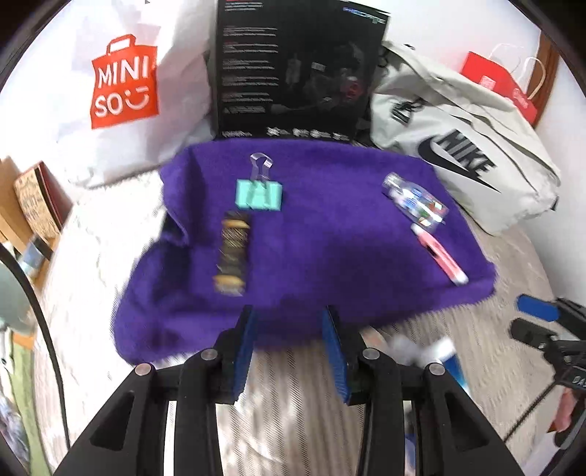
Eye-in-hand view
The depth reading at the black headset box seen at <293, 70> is 21 cm.
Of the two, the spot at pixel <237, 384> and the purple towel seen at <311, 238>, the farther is the purple towel seen at <311, 238>.
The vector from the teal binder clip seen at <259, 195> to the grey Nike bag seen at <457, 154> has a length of 28 cm.
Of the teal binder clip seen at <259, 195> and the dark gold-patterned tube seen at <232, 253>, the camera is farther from the teal binder clip.
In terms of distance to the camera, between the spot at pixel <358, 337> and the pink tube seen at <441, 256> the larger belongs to the pink tube seen at <441, 256>.
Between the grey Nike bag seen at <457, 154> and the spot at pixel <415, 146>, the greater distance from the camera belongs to the spot at pixel <415, 146>.
